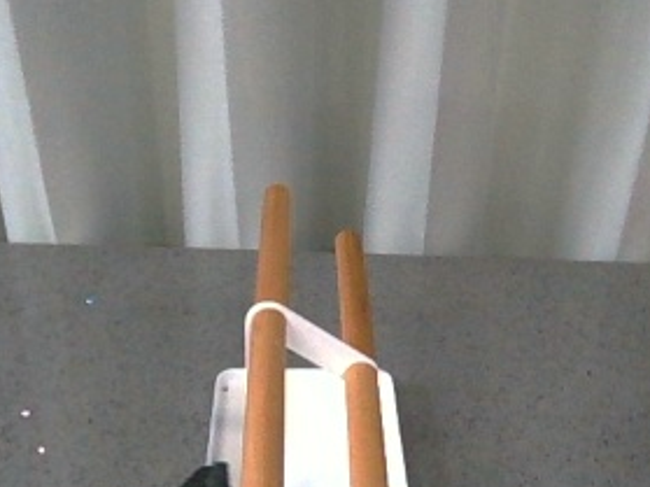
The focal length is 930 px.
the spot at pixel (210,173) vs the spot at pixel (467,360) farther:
spot at pixel (210,173)
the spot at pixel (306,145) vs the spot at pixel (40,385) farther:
spot at pixel (306,145)
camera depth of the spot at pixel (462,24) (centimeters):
64.3
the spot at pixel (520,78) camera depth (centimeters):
68.4
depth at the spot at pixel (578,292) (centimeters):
69.8
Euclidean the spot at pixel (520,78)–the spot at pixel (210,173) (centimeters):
23.9
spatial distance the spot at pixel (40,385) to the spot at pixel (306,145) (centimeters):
27.0
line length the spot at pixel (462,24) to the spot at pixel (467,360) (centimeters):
22.8
